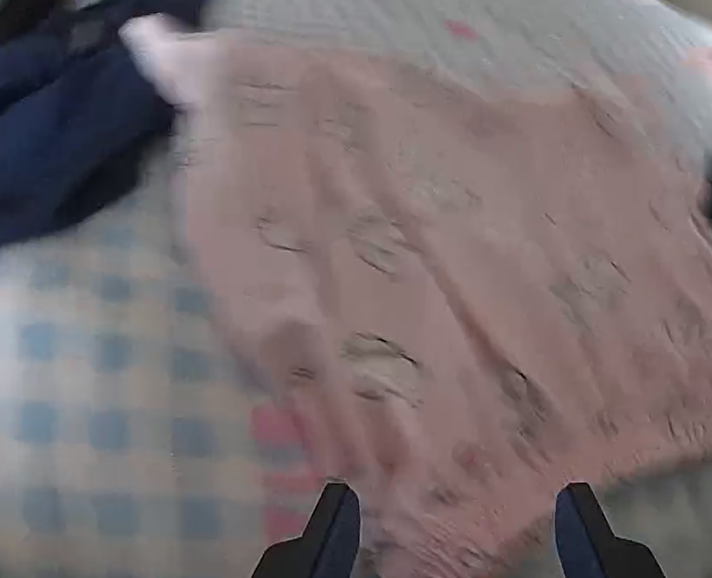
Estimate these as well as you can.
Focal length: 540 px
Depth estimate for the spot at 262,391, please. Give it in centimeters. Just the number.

19.2

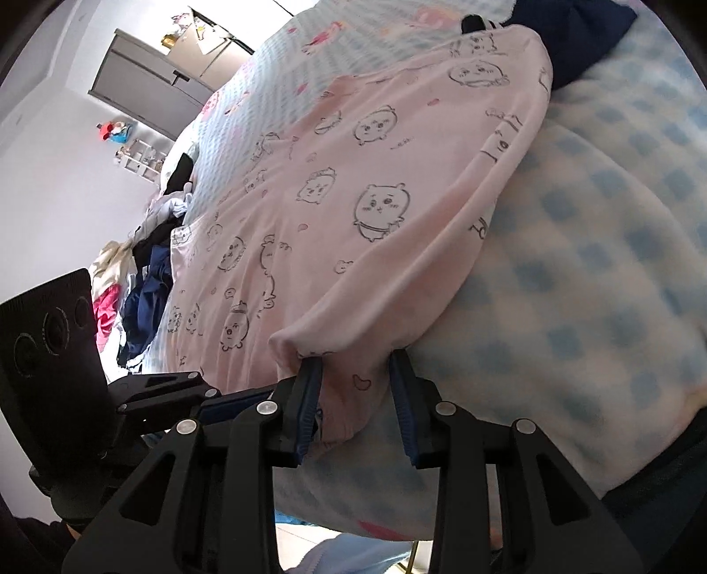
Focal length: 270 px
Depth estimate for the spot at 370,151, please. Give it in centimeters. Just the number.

18.8

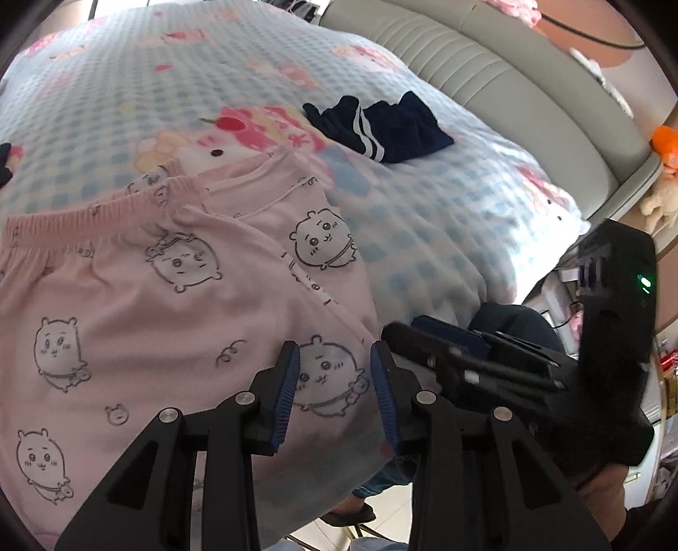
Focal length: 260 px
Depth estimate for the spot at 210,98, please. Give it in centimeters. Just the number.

23.5

